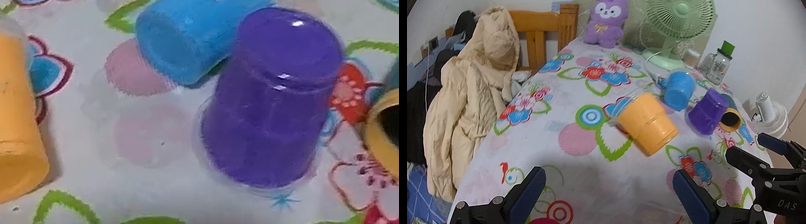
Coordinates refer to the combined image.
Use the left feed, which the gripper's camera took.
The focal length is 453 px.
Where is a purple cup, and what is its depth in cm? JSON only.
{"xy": [271, 96], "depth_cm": 19.5}
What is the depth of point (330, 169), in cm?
25.0
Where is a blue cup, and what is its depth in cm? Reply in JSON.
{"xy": [198, 27], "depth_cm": 25.4}
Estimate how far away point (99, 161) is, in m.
0.247
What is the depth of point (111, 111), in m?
0.272
